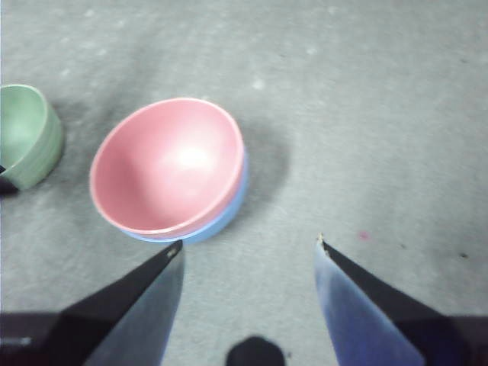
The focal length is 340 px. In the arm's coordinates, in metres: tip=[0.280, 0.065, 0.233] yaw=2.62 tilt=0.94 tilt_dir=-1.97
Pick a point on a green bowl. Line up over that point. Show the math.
Green bowl: pixel (43, 149)
Where the gripper would land: (283, 334)
Offset right in the image ≈ -0.268 m
Offset up in the image ≈ 0.194 m
Image right, in the arm's axes = (cos(yaw), sin(yaw)) = (cos(2.62), sin(2.62)) = (-0.867, 0.498)
Image up, in the arm's axes = (-sin(yaw), cos(yaw)) = (-0.498, -0.867)
Move = offset right · image right + offset up · image up = -0.268 · (-0.867, 0.498) + 0.194 · (-0.498, -0.867) = (0.136, -0.302) m
New position = tip + move = (0.280, 0.065) + (0.136, -0.302) = (0.416, -0.237) m
Length of the move = √(0.136² + (-0.302)²) = 0.331 m
Already lined up (within 0.02 m)? 0.331 ≥ 0.02, so no
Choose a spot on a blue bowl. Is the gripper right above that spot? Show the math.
Blue bowl: pixel (219, 223)
Where the gripper would land: (283, 334)
Offset right in the image ≈ -0.050 m
Offset up in the image ≈ 0.083 m
Image right, in the arm's axes = (cos(yaw), sin(yaw)) = (cos(2.62), sin(2.62)) = (-0.867, 0.498)
Image up, in the arm's axes = (-sin(yaw), cos(yaw)) = (-0.498, -0.867)
Move = offset right · image right + offset up · image up = -0.050 · (-0.867, 0.498) + 0.083 · (-0.498, -0.867) = (0.002, -0.097) m
New position = tip + move = (0.280, 0.065) + (0.002, -0.097) = (0.282, -0.032) m
Length of the move = √(0.002² + (-0.097)²) = 0.097 m
Lined up (within 0.02 m)? 0.097 ≥ 0.02, so no
